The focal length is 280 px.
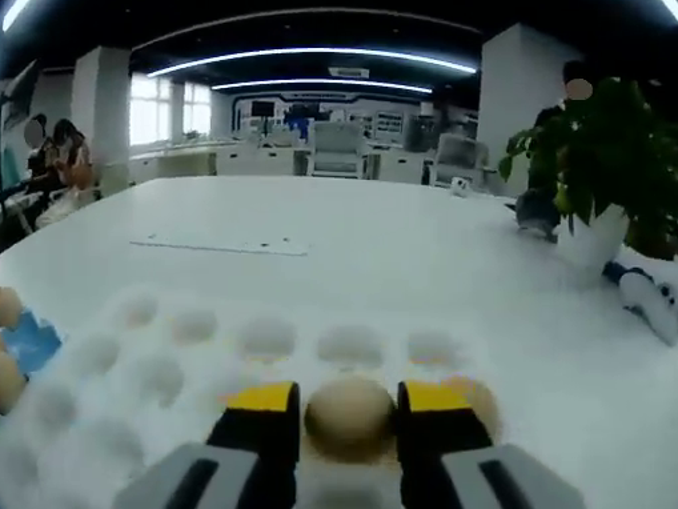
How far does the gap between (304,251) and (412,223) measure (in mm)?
227

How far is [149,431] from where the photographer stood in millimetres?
89

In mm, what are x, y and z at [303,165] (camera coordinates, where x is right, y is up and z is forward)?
(-340, 829, 2518)

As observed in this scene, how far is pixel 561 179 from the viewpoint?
0.306 metres

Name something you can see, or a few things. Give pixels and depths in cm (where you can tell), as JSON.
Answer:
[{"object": "white tray", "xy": [192, 324], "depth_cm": 16.8}, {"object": "potted plant", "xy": [612, 164]}, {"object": "blue tray", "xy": [28, 340]}, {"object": "brown egg", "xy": [348, 417], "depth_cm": 9.0}, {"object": "flat sheet", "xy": [217, 244], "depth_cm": 36.4}]

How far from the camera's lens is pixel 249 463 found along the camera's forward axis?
0.052 m

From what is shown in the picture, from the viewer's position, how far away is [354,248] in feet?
1.223

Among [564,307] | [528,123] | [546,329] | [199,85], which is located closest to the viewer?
[546,329]

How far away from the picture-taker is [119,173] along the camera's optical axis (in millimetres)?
2477

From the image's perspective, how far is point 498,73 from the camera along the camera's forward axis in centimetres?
237.8

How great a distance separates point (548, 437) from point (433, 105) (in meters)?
6.571

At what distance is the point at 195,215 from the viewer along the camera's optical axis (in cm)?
48.5

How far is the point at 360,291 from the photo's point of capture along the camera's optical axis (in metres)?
0.276

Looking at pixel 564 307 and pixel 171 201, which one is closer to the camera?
pixel 564 307

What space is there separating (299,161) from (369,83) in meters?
4.032

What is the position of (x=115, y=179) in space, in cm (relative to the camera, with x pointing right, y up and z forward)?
(-265.4, 87.9, 243.4)

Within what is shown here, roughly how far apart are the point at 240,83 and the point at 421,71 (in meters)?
4.090

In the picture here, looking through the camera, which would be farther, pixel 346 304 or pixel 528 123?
pixel 528 123
